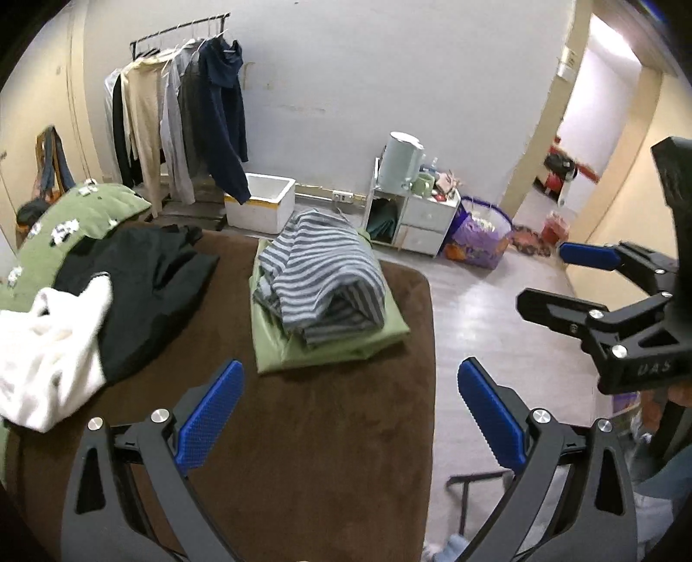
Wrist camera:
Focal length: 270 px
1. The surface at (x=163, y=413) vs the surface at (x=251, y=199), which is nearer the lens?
The surface at (x=163, y=413)
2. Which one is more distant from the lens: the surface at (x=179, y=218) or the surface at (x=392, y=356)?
The surface at (x=179, y=218)
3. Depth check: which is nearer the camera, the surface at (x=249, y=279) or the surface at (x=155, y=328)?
The surface at (x=155, y=328)
